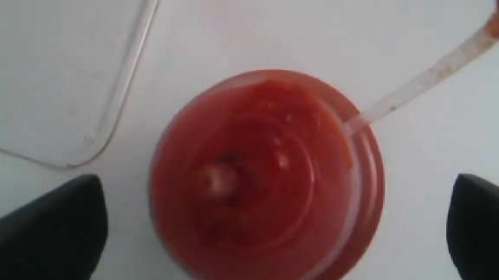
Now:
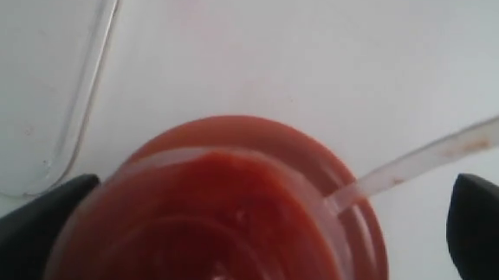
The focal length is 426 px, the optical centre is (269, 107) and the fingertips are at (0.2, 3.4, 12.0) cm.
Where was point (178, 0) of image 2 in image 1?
[209, 2]
